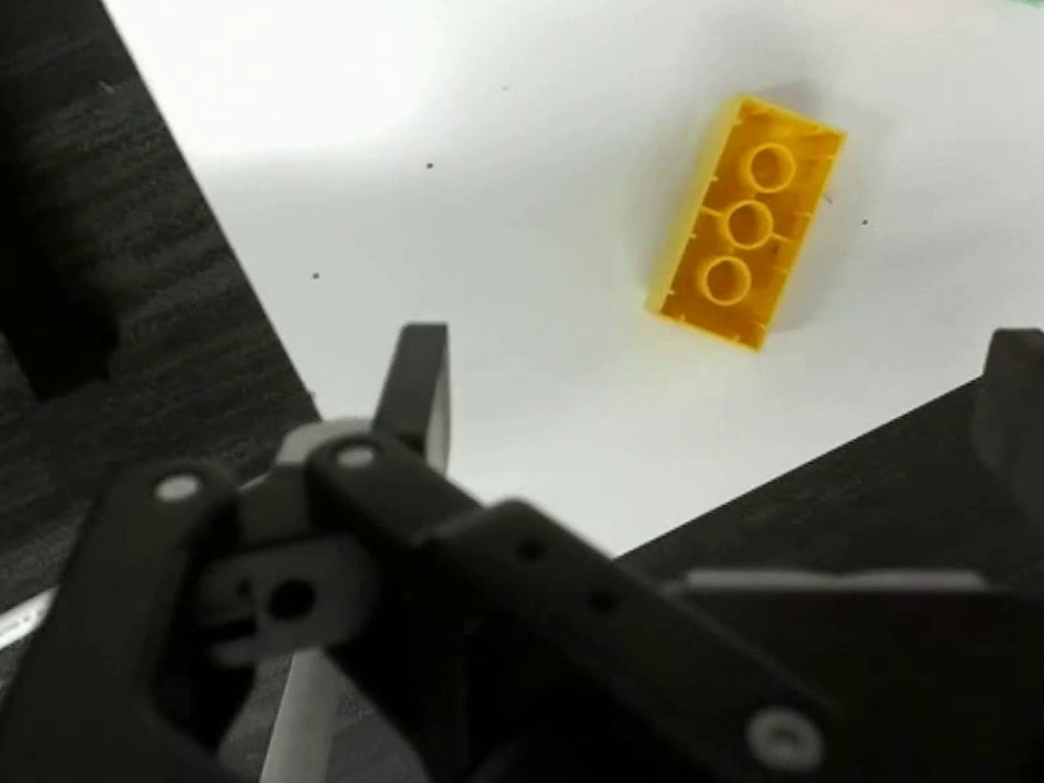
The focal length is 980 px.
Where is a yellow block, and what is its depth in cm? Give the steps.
Location: (748, 221)
Endpoints: (701, 330), (789, 109)
Span in the image = sqrt((789 - 701)^2 + (330 - 109)^2) = 238 px
Real span ≈ 6.5 cm
Depth = focal length * real span / span in the image = 980 * 6.5 / 238 = 26.8 cm
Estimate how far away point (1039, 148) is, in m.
0.297
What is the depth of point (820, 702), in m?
0.071
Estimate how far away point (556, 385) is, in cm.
29.5
